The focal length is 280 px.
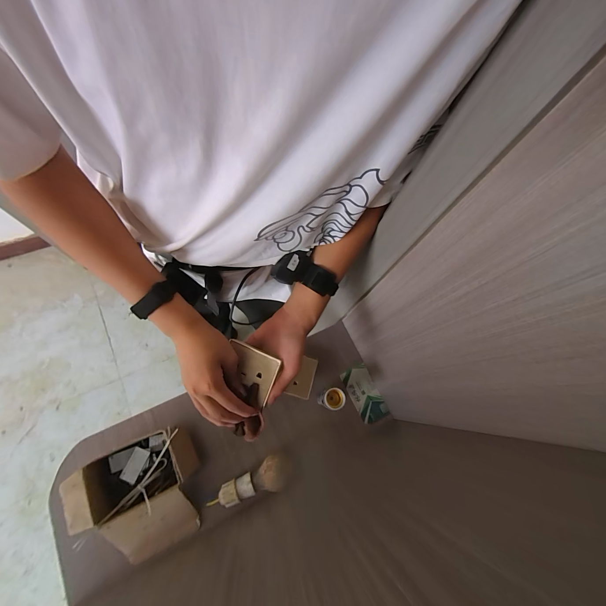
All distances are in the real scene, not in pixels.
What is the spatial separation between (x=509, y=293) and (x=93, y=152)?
416mm

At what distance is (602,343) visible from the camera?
0.656 ft

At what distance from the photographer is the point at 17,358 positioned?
130.4 centimetres

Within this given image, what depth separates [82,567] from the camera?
462mm

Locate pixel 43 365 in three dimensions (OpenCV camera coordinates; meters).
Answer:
(-1.216, 0.292, 1.304)

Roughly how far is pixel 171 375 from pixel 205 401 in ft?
3.734

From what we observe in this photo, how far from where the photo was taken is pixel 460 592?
0.563 feet

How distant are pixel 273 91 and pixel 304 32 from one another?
40mm

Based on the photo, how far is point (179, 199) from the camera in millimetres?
315

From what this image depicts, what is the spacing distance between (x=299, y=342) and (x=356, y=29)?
1.105 feet

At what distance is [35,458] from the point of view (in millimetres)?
1210

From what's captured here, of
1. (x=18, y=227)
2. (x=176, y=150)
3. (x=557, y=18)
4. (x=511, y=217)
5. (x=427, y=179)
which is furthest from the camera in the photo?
(x=18, y=227)

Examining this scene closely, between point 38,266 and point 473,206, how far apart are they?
1.965m

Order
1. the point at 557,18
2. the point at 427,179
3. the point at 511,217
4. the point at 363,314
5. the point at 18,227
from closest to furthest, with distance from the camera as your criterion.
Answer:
the point at 557,18 < the point at 511,217 < the point at 427,179 < the point at 363,314 < the point at 18,227

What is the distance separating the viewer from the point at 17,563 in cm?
110.4

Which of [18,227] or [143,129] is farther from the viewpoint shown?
[18,227]

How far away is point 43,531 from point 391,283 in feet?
5.519

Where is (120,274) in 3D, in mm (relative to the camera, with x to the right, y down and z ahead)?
(-223, -35, 339)

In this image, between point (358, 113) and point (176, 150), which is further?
point (176, 150)

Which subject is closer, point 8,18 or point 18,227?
point 8,18

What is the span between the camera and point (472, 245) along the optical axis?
0.264 m

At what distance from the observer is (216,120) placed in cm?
22.7

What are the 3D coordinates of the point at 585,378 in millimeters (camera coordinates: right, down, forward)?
(225, 60, 221)
